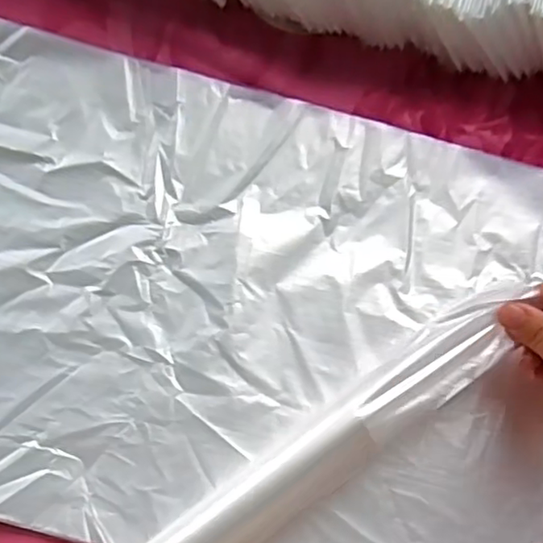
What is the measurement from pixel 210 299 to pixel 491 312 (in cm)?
17.0

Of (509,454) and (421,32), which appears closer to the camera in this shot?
(509,454)

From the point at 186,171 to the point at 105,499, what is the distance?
21.5cm

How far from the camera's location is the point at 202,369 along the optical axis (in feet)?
1.21

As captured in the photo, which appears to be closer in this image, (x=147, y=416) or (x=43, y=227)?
(x=147, y=416)

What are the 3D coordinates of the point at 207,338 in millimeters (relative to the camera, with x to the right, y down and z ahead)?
(-40, 46, 375)

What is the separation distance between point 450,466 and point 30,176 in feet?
1.07

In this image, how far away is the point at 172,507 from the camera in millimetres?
336

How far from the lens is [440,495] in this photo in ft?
1.13

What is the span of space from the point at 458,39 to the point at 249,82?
5.29 inches

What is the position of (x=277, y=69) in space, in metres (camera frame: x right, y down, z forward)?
(0.004, -0.125, 0.448)

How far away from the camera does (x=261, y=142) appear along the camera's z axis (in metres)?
0.42

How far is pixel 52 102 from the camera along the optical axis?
0.43 m

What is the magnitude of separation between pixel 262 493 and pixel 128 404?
10.2cm

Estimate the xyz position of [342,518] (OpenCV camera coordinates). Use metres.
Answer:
(0.043, 0.150, 0.336)

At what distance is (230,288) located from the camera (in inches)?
15.23

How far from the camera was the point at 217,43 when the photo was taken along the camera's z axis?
0.45 meters

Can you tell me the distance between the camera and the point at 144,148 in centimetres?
41.9

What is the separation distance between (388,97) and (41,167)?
0.23 metres

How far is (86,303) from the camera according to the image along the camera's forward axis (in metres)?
0.39

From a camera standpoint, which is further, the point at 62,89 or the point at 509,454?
the point at 62,89
